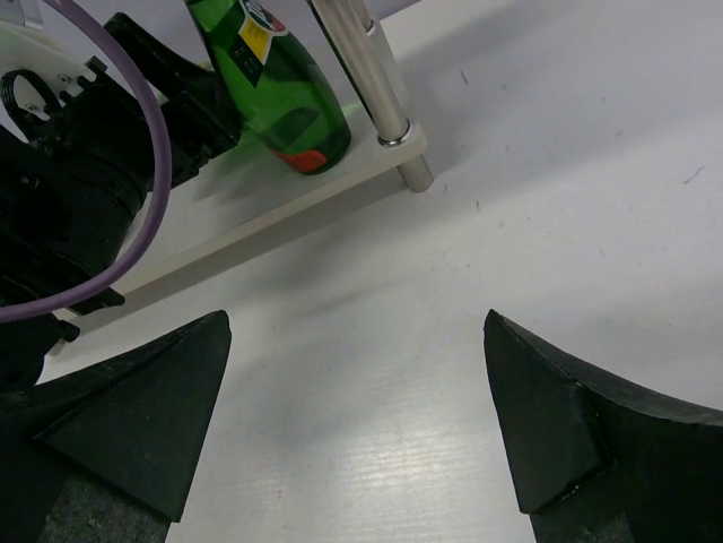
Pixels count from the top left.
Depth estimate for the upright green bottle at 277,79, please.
about 29.8 cm

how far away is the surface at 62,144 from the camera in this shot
about 25.3 cm

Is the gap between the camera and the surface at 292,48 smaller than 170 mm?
no

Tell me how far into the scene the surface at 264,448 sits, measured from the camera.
about 34.3 cm

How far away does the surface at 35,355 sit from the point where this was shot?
about 22.9 cm

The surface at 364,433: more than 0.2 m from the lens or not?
yes

